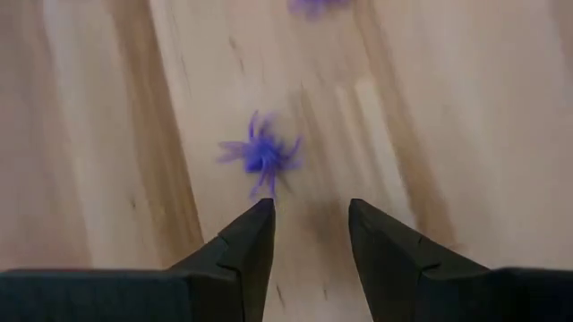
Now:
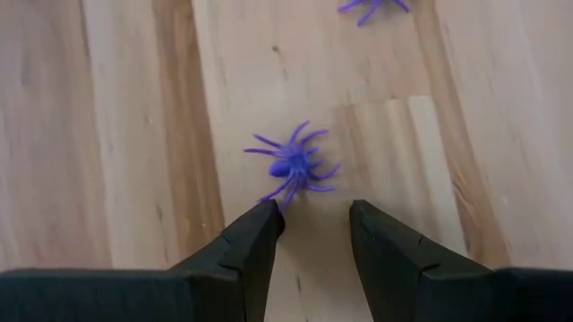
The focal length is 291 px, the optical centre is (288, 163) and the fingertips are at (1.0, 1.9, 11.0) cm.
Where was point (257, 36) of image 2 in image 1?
[214, 32]
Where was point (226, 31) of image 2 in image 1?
[184, 31]
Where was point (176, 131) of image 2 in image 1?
[144, 125]
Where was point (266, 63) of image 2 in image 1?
[224, 58]
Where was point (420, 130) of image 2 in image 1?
[365, 110]
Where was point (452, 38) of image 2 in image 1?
[385, 29]
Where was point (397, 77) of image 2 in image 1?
[343, 64]
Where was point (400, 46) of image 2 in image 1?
[343, 37]
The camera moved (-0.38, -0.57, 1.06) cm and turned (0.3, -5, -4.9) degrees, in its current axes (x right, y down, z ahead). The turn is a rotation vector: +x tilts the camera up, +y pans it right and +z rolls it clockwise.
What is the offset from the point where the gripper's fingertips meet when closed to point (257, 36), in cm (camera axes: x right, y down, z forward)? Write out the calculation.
Match in image 1: (214, 32)
Lens distortion: small
Without the rotation = (214, 32) rotated by (-0.3, 5, 4.9) degrees = (252, 31)
Shift in x = 252 − 257 = -5 px, too small to triangulate
Depth ≈ 11.0 cm
Right of the camera = (x − centre x) × depth / focal length = (257 − 288) × 11.0 / 291 = -1.2 cm
Down from the camera = (y − centre y) × depth / focal length = (36 − 163) × 11.0 / 291 = -4.8 cm
Offset = (right, down, depth) − fingertips = (-1.2, -4.8, 11.0) − (1.0, 1.9, 11.0) = (-2.2, -6.7, 0.0) cm
Between the fingers? no
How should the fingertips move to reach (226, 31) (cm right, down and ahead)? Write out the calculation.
Match in image 1: (184, 31)
Lens distortion: small
Without the rotation = (184, 31) rotated by (-0.3, 5, 4.9) degrees = (223, 29)
Shift in x = 223 − 226 = -3 px, too small to triangulate
Depth ≈ 11.0 cm
Right of the camera = (x − centre x) × depth / focal length = (226 − 288) × 11.0 / 291 = -2.3 cm
Down from the camera = (y − centre y) × depth / focal length = (31 − 163) × 11.0 / 291 = -5.0 cm
Offset = (right, down, depth) − fingertips = (-2.3, -5.0, 11.0) − (1.0, 1.9, 11.0) = (-3.3, -6.9, 0.0) cm
Between the fingers? no
